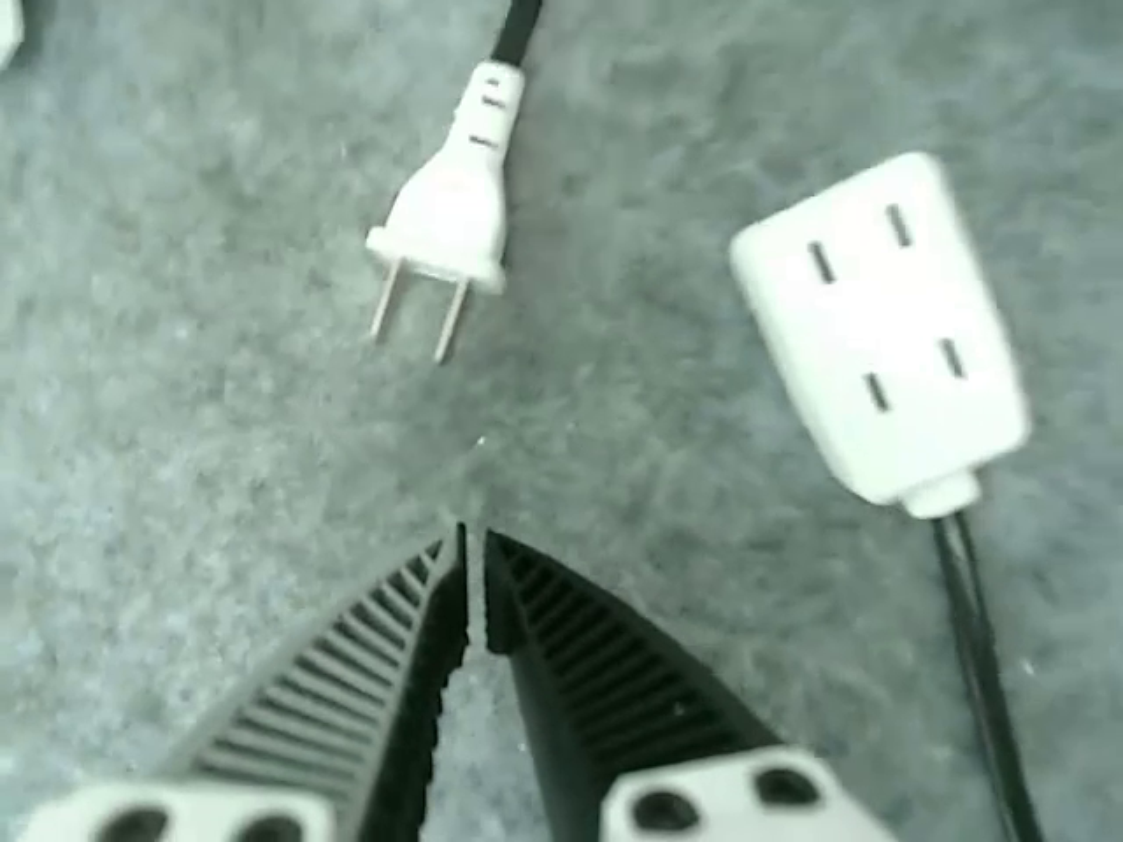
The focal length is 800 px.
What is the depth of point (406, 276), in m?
0.14
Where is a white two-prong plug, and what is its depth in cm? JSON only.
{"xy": [443, 232], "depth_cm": 12.6}
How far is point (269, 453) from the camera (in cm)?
14.2
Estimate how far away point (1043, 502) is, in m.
0.13
